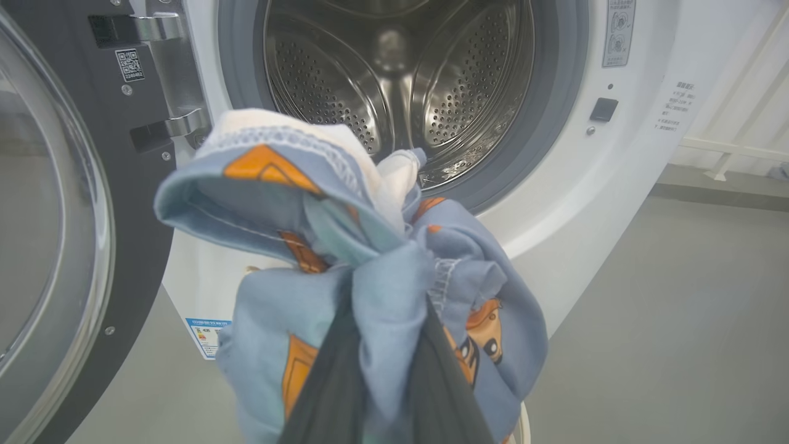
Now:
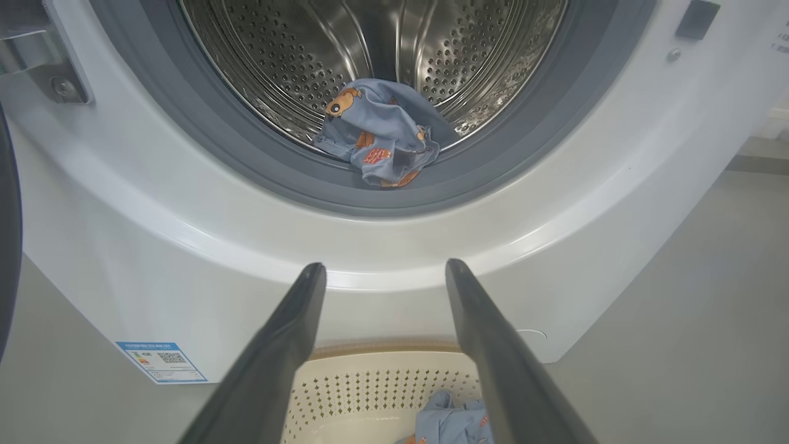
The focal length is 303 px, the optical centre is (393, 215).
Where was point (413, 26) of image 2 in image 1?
[423, 85]
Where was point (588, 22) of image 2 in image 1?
[532, 110]
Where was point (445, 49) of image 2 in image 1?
[448, 102]
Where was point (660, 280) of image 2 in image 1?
[632, 300]
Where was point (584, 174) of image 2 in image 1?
[538, 206]
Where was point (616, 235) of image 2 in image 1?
[565, 251]
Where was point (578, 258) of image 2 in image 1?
[539, 267]
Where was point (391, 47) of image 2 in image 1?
[404, 99]
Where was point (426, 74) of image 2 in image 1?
[433, 120]
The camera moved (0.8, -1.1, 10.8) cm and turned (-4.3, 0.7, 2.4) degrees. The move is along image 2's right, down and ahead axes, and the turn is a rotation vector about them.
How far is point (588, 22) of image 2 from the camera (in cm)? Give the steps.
In image 1: (532, 110)
Lens distortion: too large to triangulate
Depth by eye ≈ 18.3 cm
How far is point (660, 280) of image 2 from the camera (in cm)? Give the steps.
In image 1: (632, 300)
Lens distortion: too large to triangulate
Depth by eye ≈ 60.9 cm
